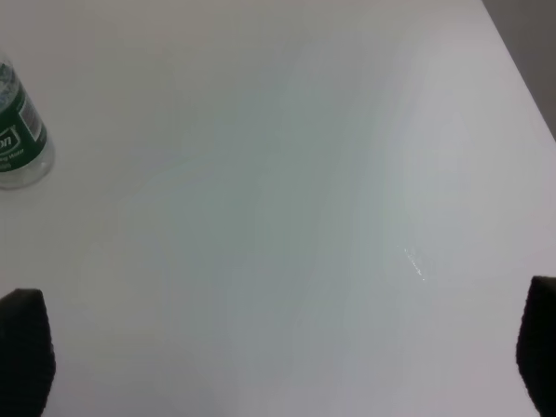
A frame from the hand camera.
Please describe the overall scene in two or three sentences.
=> A smooth, pale surface fills most of the view, with a faint scuff mark on its right side and a darker area beyond its edge at the upper right. A transparent bottle with a green label is partly visible at the left edge. Two black gripper fingers extend into view from the lower left and lower right, with nothing held between them.
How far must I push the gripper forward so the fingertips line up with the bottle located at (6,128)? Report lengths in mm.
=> 242 mm.
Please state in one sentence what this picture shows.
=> The picture shows a mostly empty white surface with part of a clear bottle bearing a green label at the left edge and dark gripper fingers at the lower left and right.
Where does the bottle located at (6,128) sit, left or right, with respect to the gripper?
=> Left.
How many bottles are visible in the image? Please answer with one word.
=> One
